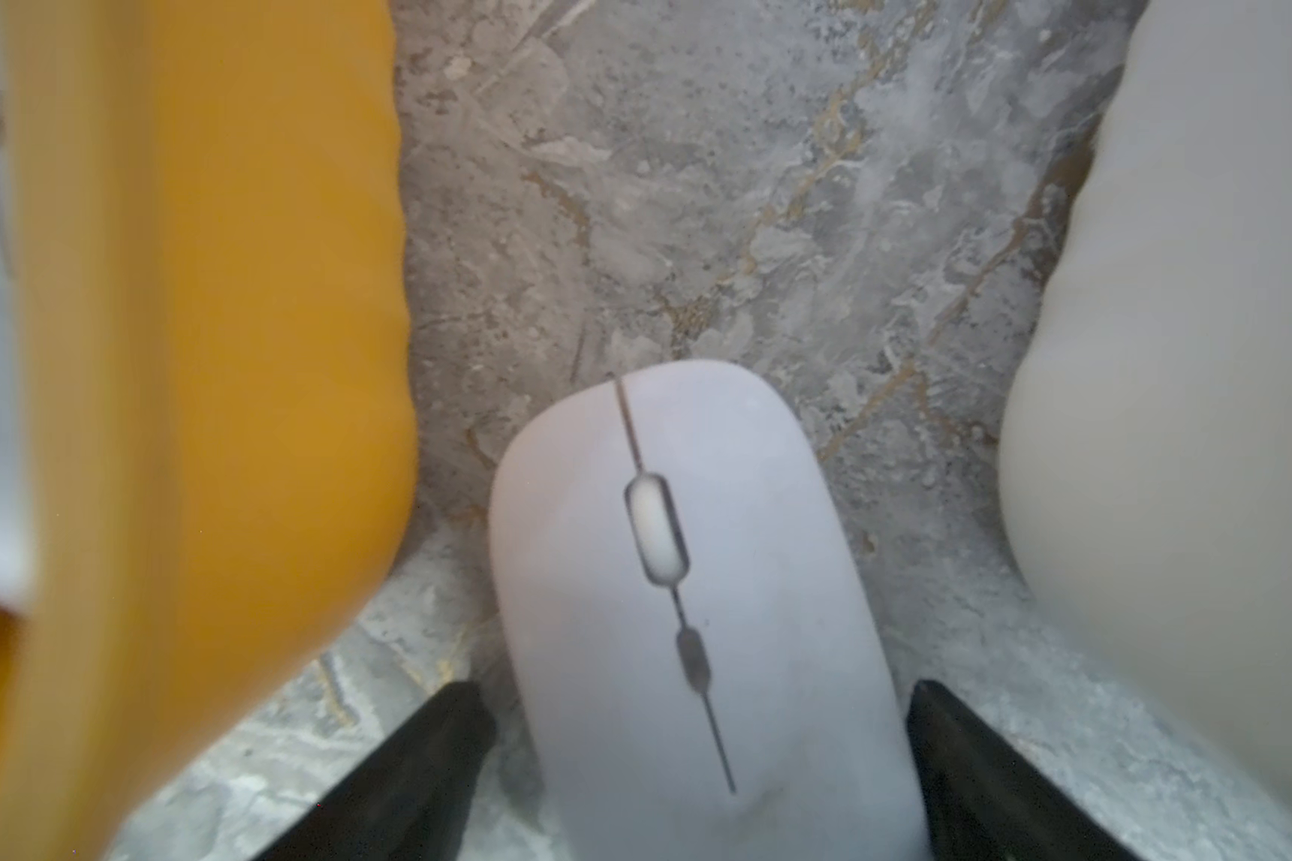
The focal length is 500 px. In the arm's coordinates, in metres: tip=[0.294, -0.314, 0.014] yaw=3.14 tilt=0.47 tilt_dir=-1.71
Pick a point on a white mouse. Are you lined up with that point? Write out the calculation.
White mouse: at (792, 783)
Going straight down, the gripper lands at: (696, 714)
Offset right in the image: about 0.013 m
Offset up in the image: about 0.001 m
Image right, in the arm's axes = (cos(yaw), sin(yaw)) = (cos(3.14), sin(3.14)) = (-1.000, 0.002)
Image up, in the arm's axes = (-sin(yaw), cos(yaw)) = (-0.002, -1.000)
Move = offset right * image right + offset up * image up = 0.013 * (-1.000, 0.002) + 0.001 * (-0.002, -1.000) = (-0.013, -0.001) m
New position = tip + move = (0.294, -0.314) + (-0.013, -0.001) = (0.281, -0.315) m
Distance to move = sqrt((-0.013)^2 + (-0.001)^2) = 0.013 m
Lined up (within 0.02 m)? 0.013 < 0.02, so yes
